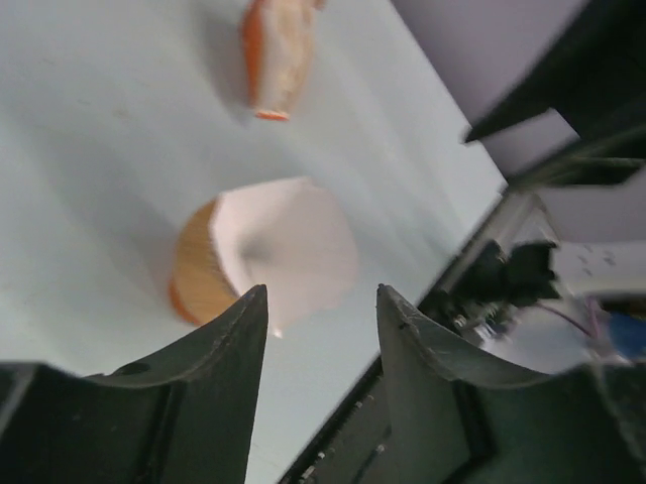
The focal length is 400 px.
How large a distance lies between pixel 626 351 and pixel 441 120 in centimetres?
59.9

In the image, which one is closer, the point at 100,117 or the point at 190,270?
the point at 190,270

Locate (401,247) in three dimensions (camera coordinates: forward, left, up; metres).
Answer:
(0.611, -0.115, -0.004)

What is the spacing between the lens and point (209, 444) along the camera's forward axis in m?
0.074

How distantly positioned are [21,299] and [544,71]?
0.442 meters

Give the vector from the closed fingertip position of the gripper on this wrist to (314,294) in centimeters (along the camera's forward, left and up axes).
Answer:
(13.1, 0.7, -1.8)

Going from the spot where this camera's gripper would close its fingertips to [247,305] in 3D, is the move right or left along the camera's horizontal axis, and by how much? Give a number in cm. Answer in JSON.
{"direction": "left", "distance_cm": 2.2}

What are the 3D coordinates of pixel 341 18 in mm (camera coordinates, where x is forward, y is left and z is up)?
(653, -25, 378)

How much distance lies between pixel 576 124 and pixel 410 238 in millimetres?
385

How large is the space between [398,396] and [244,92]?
1.641ft

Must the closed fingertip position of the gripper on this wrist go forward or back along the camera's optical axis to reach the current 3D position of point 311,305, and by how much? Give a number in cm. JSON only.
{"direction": "forward", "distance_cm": 12.2}

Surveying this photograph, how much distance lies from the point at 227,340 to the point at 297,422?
417 mm

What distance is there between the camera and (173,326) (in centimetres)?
41.5

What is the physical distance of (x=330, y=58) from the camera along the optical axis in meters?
0.620

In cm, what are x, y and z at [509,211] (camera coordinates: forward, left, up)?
(78.0, -36.3, 6.7)

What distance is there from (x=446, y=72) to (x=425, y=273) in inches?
17.75

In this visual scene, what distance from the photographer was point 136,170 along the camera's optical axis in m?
0.429

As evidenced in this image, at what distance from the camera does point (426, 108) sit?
28.28 inches

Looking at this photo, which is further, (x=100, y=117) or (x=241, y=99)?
(x=241, y=99)

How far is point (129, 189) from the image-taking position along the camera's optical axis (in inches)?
16.59

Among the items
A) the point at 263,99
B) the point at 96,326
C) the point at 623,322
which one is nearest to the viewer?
the point at 96,326

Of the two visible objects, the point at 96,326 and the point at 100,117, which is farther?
the point at 100,117

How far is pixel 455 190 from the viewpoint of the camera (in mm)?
712

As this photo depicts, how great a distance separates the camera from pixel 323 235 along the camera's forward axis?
0.299 meters

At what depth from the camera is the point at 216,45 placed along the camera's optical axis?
0.516 m

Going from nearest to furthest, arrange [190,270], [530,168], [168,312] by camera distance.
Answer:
[530,168] < [190,270] < [168,312]

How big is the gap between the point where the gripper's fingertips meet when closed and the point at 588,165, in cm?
17.3
